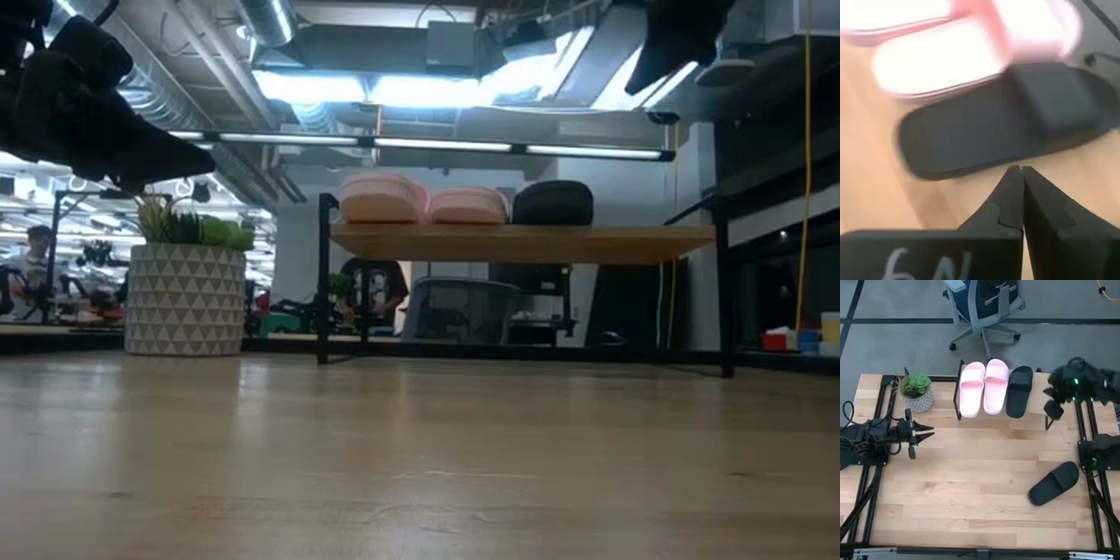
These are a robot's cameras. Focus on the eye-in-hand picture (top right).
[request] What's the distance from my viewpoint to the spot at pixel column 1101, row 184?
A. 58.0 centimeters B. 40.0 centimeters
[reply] B
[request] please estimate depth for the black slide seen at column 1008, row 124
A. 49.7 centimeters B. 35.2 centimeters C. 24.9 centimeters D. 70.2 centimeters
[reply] C
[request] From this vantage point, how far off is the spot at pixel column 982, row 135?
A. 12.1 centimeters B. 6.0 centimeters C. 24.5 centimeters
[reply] C
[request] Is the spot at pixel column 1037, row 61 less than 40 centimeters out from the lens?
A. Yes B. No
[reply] A
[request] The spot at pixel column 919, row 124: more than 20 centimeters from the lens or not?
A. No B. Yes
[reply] B
